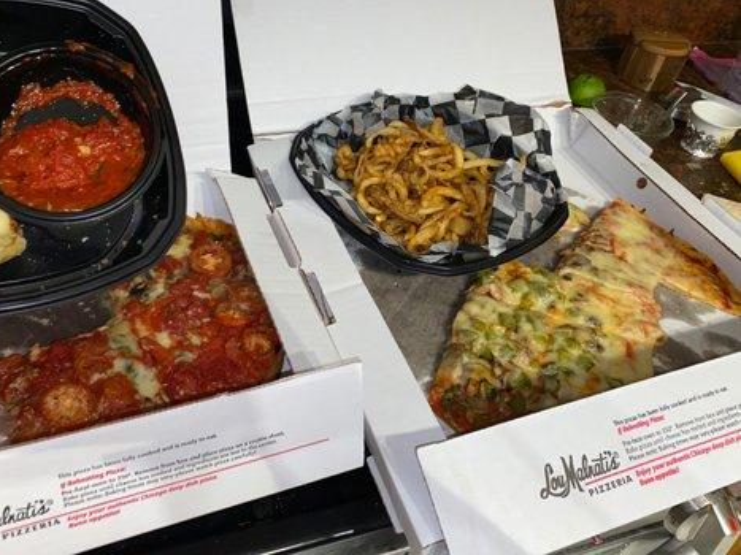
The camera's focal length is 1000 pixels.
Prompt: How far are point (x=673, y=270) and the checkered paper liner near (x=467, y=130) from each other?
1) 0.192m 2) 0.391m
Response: 1

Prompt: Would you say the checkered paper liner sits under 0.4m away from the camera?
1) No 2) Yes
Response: 1

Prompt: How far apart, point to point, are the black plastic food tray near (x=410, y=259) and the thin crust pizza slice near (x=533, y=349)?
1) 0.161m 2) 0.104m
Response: 2

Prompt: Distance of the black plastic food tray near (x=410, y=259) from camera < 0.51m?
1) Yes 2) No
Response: 2

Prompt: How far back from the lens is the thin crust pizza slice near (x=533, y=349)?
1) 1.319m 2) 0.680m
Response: 2

